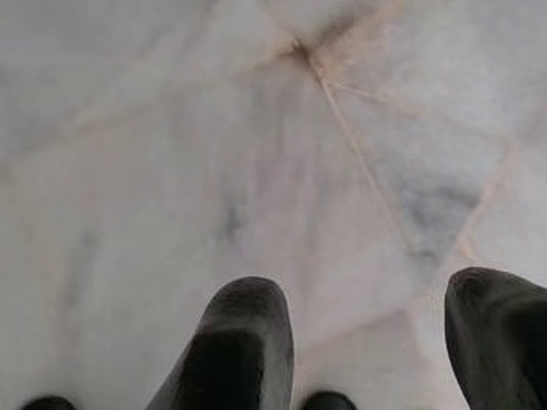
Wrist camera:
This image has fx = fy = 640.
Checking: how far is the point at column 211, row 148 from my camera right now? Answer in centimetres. 73.3 centimetres
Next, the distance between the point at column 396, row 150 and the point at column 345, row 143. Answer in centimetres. 5.9 centimetres
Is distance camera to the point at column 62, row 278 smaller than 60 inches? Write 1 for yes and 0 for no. 1
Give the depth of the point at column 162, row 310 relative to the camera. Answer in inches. 27.3 inches
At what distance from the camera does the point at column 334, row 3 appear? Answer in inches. 30.4 inches
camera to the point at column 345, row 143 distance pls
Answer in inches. 28.5 inches
